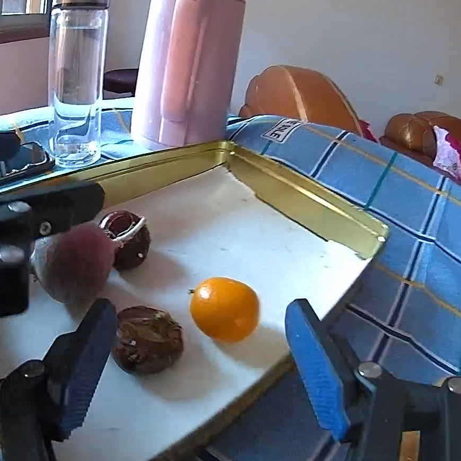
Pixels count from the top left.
For someone facing the lens head-on, which arm, right or left, would have to reach across their body to touch the blue checked cloth at (458, 293)?
=> right
If the small orange mandarin at (223, 305) were pushed straight away from the purple fruit at (73, 262), which way would it move from the camera's view, right or left?
=> right
